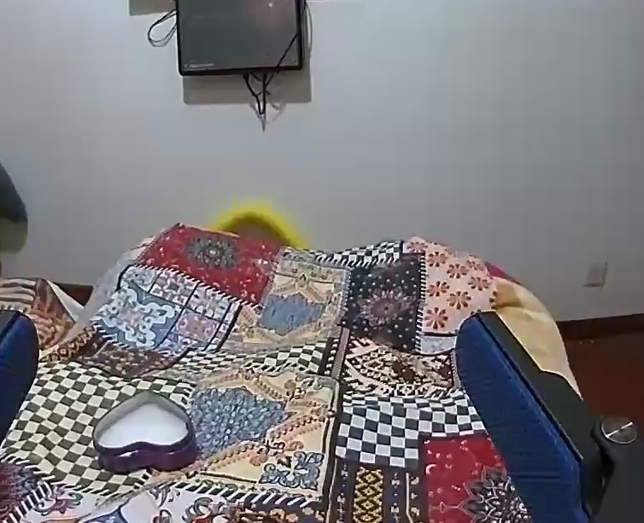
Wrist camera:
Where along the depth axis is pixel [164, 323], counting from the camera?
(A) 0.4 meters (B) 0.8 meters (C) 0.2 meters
B
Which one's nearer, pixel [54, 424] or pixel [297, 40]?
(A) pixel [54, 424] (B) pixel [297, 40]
A
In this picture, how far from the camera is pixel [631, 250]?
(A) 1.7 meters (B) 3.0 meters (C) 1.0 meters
A
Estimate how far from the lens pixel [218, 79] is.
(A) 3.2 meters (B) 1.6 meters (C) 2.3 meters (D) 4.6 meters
B
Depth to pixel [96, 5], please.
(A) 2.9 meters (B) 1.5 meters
B
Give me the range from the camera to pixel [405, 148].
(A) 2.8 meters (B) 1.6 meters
B
